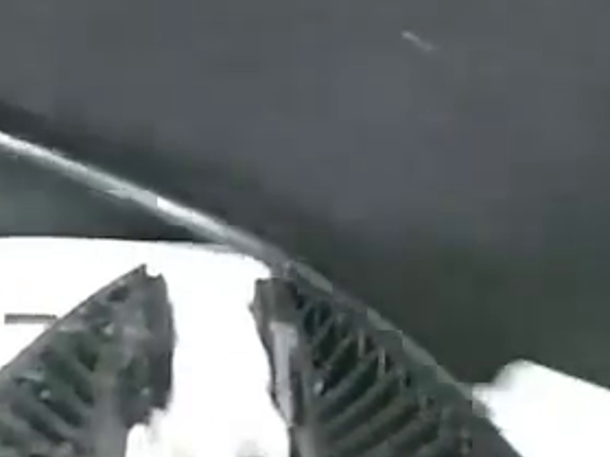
What is the depth value of the point at (488, 309)?
A) 12.4 inches
B) 2.8 inches
C) 5.9 inches
D) 26.3 inches
C
I want to know how far the point at (125, 57) is from the point at (294, 256).
A) 3.0 inches
B) 6.2 inches
C) 1.4 inches
C
I'd like the distance from the camera to the point at (294, 256).
A) 5.6 inches
B) 8.5 inches
A
